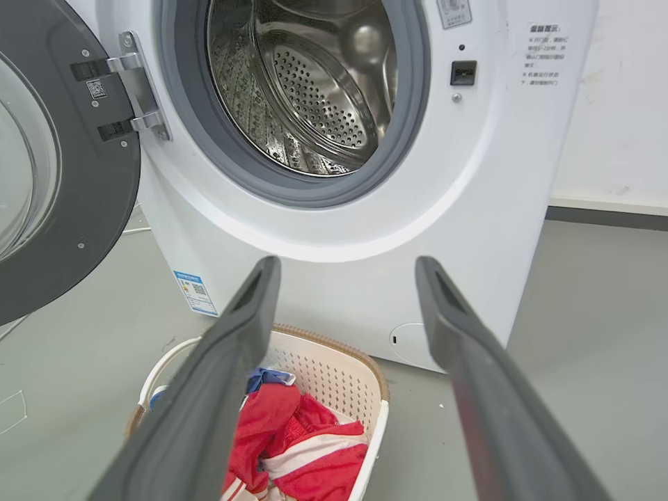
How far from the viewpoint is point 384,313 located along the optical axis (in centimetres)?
53.5

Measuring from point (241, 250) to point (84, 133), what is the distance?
258 mm

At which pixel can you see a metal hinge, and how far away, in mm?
[139,84], 465 mm

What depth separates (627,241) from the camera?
835 millimetres

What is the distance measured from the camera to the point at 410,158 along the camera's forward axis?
395mm

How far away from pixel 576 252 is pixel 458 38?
0.74 metres

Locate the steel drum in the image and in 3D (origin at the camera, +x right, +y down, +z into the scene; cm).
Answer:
(309, 84), at (-5.6, -37.6, 77.3)

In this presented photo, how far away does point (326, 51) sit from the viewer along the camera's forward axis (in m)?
0.72

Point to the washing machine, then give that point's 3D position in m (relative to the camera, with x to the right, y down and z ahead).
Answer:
(331,229), at (-0.005, -0.030, 0.496)

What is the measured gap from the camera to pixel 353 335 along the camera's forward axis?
0.59m

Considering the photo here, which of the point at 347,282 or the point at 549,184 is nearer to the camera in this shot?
the point at 549,184

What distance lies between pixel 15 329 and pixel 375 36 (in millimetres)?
1066

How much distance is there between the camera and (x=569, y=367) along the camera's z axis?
59.1 centimetres

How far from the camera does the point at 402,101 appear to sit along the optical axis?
35.9cm

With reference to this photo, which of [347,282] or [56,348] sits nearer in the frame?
[347,282]

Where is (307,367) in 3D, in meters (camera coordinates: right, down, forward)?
(-0.044, 0.185, 0.549)

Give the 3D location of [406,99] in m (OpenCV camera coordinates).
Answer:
(0.075, -0.158, 0.355)

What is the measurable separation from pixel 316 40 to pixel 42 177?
1.847 feet

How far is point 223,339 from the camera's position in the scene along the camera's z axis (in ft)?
0.27

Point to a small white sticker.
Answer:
(96,88)

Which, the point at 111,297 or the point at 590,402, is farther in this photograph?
the point at 111,297
